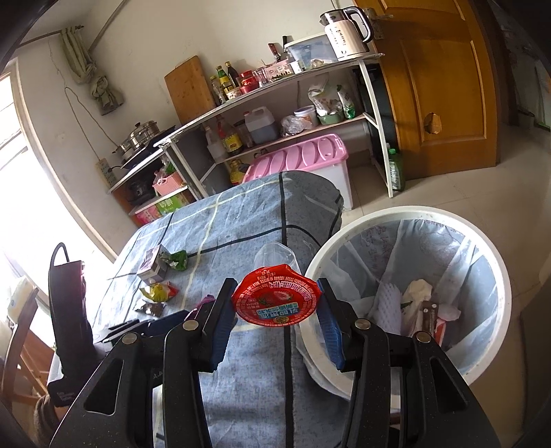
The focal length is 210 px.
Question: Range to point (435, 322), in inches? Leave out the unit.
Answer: 7.7

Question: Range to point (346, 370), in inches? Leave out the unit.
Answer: 2.6

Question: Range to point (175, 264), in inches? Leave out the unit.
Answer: 13.4

